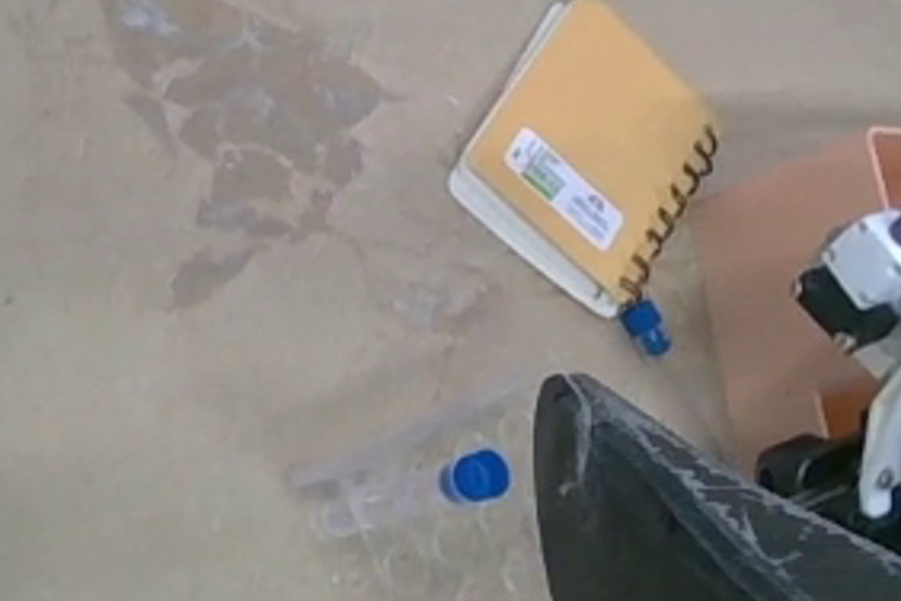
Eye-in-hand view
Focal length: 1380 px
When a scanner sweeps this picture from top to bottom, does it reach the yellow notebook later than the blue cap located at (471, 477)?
no
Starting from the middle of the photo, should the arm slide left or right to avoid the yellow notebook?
left
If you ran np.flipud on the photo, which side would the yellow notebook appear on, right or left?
right
